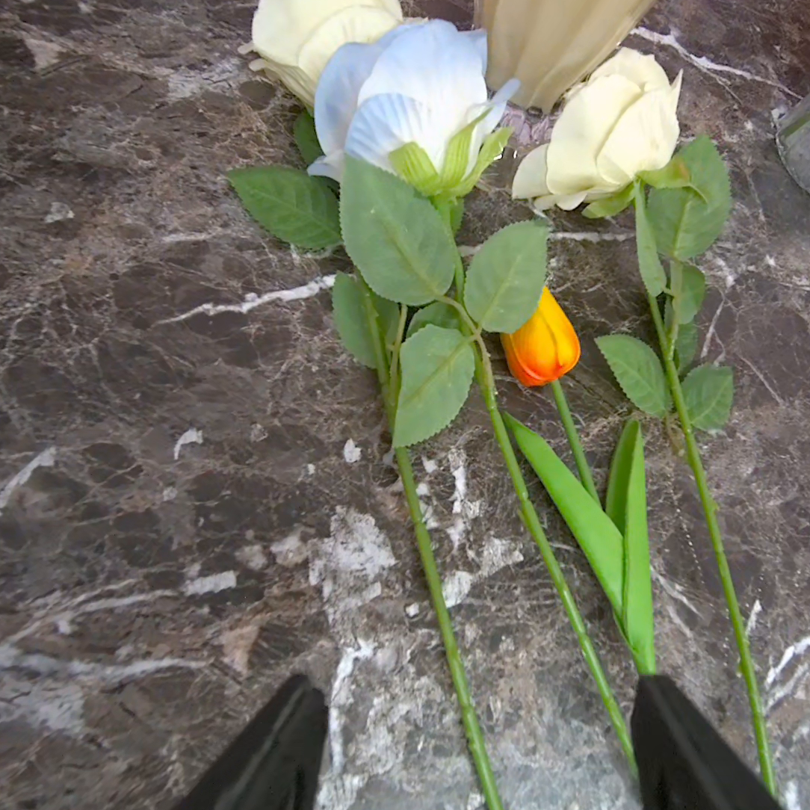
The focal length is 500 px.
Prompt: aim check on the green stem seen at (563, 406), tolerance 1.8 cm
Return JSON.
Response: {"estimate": false}

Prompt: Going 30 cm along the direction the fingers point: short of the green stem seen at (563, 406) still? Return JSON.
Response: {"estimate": false}

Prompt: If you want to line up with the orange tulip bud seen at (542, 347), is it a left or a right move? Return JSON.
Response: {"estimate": "right"}

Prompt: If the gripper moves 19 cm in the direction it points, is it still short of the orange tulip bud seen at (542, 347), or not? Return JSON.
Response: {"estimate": false}

